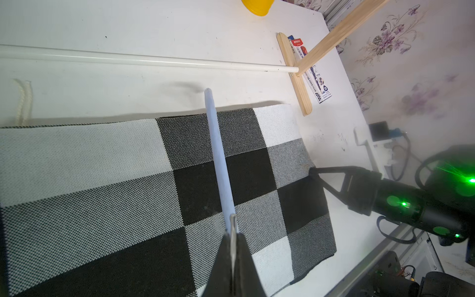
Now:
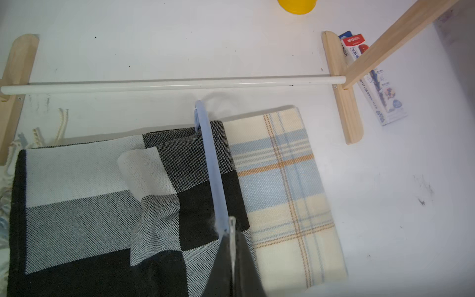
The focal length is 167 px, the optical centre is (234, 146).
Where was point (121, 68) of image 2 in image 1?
[96, 38]
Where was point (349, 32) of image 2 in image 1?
[291, 36]
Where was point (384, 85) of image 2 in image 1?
[317, 75]
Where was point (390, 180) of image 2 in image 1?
[328, 138]
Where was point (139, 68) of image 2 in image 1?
[120, 40]
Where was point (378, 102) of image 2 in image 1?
[316, 86]
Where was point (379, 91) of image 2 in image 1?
[316, 79]
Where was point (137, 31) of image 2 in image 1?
out of view
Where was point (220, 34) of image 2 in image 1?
[200, 19]
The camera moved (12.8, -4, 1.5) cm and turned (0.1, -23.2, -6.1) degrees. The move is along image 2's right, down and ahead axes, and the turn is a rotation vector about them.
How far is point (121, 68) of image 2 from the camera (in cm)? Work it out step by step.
Match in image 1: (96, 38)
Lens distortion: small, but non-square pixels can throw off triangulation
Depth by eye ≈ 30.4 cm
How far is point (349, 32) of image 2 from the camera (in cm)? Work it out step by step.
Match in image 1: (291, 36)
Lens distortion: small, but non-square pixels can throw off triangulation
Depth by eye ≈ 36.0 cm
